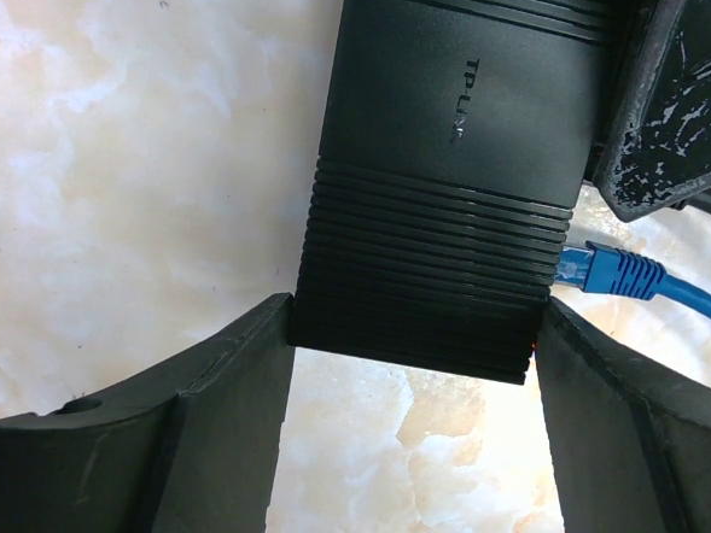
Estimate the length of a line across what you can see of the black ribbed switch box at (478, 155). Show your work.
Physical size ≈ 6.4 cm
Edges: (324, 129), (583, 173)
Size in the image = √((583 - 324)² + (173 - 129)²) = 263 px
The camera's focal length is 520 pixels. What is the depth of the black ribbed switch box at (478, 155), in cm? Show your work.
Distance = focal length · physical size / size in the image = 520 · 6.4 / 263 = 12.7 cm
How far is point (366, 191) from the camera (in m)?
0.127
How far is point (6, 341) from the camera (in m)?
0.161
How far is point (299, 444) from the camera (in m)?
0.177
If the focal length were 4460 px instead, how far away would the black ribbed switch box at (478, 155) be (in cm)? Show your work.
Distance = focal length · physical size / size in the image = 4460 · 6.4 / 263 = 108.5 cm
